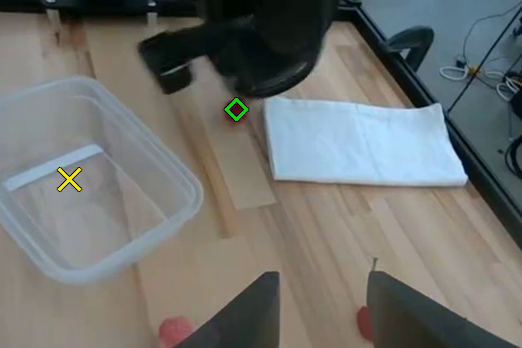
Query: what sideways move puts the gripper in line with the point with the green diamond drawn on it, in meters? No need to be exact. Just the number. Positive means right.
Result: -0.07
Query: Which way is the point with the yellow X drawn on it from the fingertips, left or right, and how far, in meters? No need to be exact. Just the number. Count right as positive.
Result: -0.20
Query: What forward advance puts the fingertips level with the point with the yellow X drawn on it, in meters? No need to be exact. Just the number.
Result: 0.22
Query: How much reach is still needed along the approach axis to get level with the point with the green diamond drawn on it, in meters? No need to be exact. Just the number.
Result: 0.34
